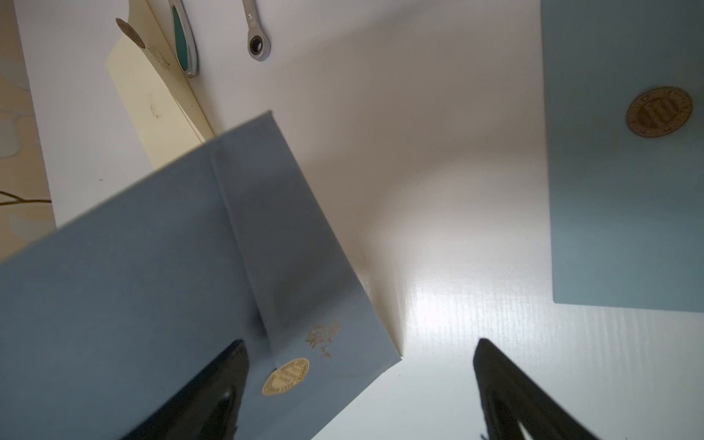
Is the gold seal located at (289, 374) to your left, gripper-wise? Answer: Yes
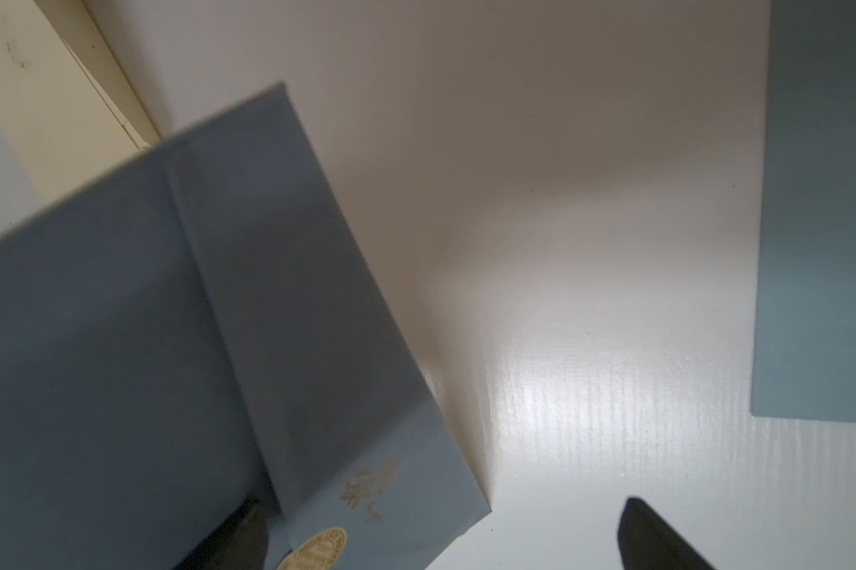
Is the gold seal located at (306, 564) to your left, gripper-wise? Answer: Yes
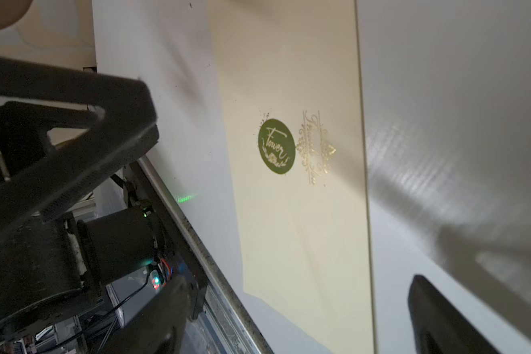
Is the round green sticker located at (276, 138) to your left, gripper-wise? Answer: Yes
